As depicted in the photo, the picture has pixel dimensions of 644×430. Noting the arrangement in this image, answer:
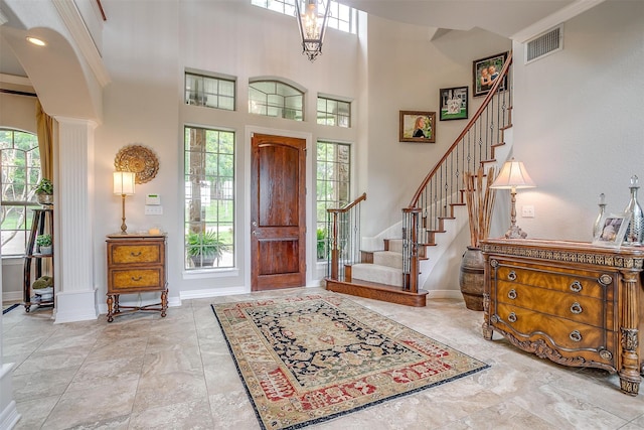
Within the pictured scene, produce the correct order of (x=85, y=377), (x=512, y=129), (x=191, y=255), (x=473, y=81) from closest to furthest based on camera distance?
(x=85, y=377) < (x=512, y=129) < (x=191, y=255) < (x=473, y=81)

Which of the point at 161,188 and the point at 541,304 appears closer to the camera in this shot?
the point at 541,304

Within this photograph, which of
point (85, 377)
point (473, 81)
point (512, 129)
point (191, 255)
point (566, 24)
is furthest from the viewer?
point (473, 81)

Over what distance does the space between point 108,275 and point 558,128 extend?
4.79 meters

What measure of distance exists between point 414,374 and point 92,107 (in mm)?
3998

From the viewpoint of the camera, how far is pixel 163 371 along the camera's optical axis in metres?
2.34

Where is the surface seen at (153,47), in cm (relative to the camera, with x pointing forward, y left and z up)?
(402, 214, 212)

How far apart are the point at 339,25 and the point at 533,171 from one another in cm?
436

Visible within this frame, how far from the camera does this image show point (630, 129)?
247 centimetres

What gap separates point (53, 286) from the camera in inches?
152

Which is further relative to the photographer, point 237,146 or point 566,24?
point 237,146

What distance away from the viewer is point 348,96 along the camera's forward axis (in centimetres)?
557

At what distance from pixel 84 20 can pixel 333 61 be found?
3583 mm

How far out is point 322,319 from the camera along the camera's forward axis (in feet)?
11.5

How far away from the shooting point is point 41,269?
430 centimetres

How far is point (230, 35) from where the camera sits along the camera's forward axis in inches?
185

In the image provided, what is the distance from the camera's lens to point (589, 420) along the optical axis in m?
1.80

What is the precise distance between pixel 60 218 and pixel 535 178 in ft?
16.7

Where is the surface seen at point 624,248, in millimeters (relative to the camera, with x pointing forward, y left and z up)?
(2094, -2001, -220)

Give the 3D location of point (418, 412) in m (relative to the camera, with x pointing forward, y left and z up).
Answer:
(1.87, -0.57, -1.16)

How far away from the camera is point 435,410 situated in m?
1.88

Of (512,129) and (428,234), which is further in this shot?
(428,234)

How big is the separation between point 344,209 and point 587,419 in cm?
360
